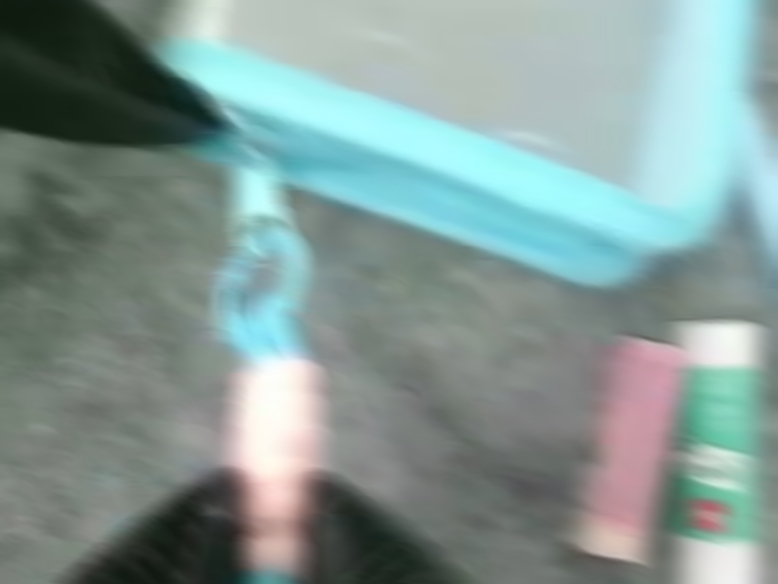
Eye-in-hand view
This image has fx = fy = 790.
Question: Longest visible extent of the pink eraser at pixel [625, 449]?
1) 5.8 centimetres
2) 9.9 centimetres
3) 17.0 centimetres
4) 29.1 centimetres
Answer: 1

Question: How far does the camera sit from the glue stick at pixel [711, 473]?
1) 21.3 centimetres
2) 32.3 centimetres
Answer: 1

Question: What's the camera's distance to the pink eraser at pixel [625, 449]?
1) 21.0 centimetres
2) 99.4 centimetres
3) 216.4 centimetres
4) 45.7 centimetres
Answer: 1

